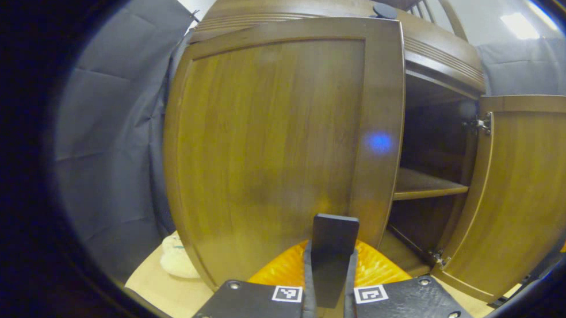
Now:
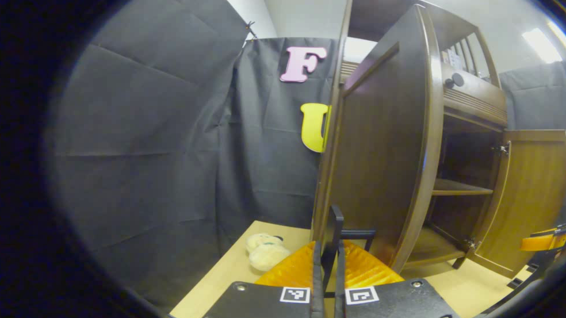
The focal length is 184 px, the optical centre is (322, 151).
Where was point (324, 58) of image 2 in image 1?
hidden
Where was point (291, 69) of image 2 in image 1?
hidden
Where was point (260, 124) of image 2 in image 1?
hidden
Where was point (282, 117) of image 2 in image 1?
hidden
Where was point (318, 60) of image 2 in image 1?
hidden
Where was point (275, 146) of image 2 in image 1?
hidden
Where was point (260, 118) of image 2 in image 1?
hidden
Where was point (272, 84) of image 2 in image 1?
hidden
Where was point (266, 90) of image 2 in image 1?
hidden
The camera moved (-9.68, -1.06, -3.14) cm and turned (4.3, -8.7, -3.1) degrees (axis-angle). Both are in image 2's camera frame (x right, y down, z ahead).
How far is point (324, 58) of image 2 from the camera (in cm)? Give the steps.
In image 1: hidden, so can't triangulate
Depth ≈ 112.0 cm
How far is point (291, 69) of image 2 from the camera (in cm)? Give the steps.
In image 1: hidden, so can't triangulate
Depth ≈ 111.8 cm
